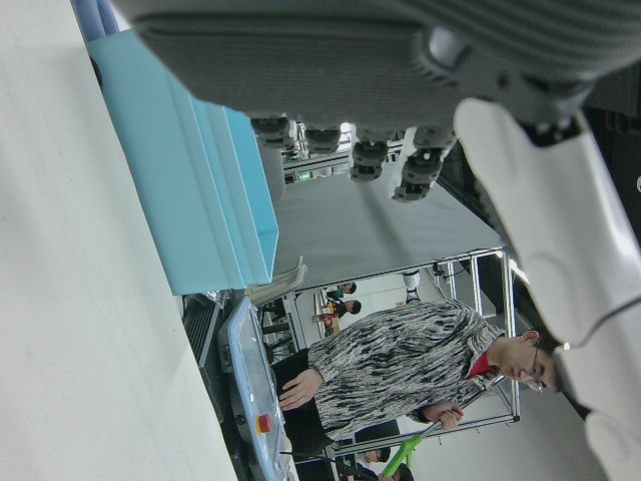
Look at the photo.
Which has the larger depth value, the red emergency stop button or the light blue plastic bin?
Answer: The red emergency stop button.
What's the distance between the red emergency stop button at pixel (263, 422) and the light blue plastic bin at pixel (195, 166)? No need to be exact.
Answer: 47 cm.
